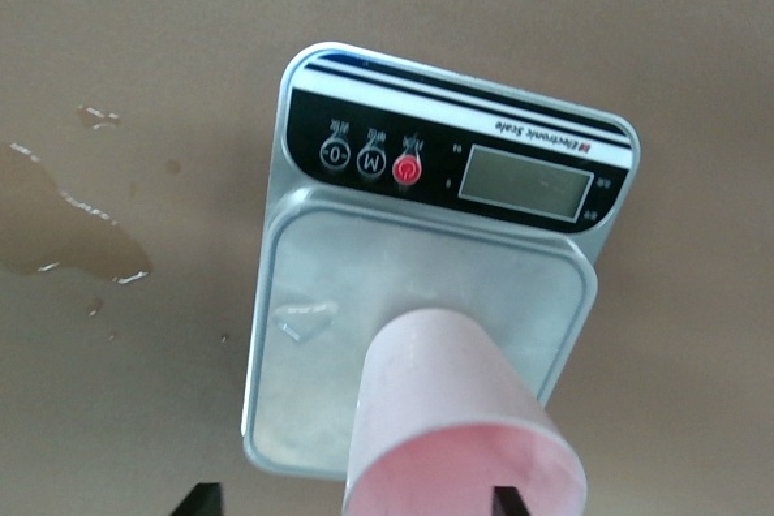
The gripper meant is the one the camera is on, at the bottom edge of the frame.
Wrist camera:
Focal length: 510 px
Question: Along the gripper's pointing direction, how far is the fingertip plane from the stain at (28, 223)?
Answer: 70 mm

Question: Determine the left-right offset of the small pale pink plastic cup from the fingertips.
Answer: 30 mm to the right

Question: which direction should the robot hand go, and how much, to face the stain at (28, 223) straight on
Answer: 153 mm to the left / 96 mm up

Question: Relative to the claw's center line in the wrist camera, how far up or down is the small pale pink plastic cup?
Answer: 26 mm up

